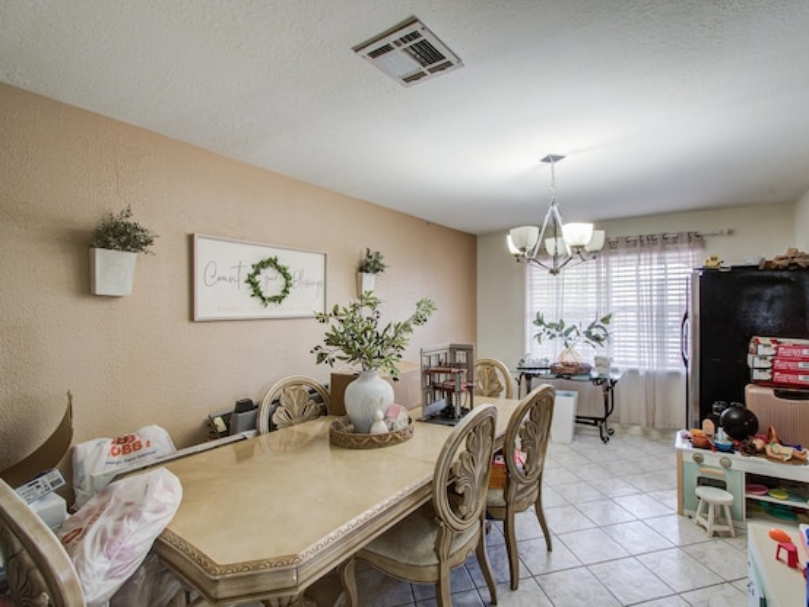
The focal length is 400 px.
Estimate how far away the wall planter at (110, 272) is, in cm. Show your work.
Opposite edges: (113, 249), (113, 297)
Real span ≈ 24.1 cm
Span in pixels = 297 - 249 = 48 px
Depth = focal length * real span / span in pixels = 400 * 24.1 / 48 = 200.8 cm
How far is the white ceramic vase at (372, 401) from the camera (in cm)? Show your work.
Opposite edges: (349, 420), (388, 381)
Real span ≈ 26.9 cm
Span in pixels = sqrt((388 - 349)^2 + (420 - 381)^2) = 55 px
Depth = focal length * real span / span in pixels = 400 * 26.9 / 55 = 195.6 cm
